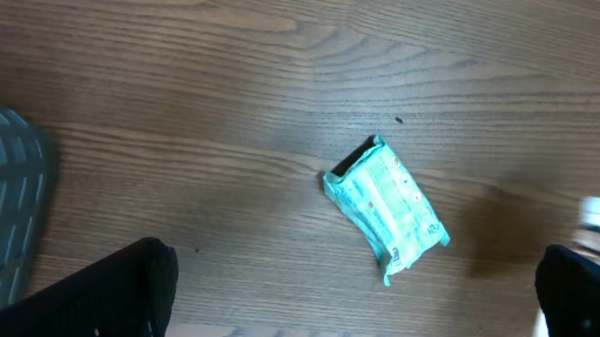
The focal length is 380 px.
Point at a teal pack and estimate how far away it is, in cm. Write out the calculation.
Position in the image: (371, 188)
Opposite edges: (357, 226), (417, 186)
Apparent span = √((417 - 357)² + (226 - 186)²) = 72 px
Physical span ≈ 6.6 cm
Distance from the camera = focal length × physical span / apparent span = 380 × 6.6 / 72 = 34.8 cm
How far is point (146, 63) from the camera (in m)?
0.329
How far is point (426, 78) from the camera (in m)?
0.380
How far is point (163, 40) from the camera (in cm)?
33.2
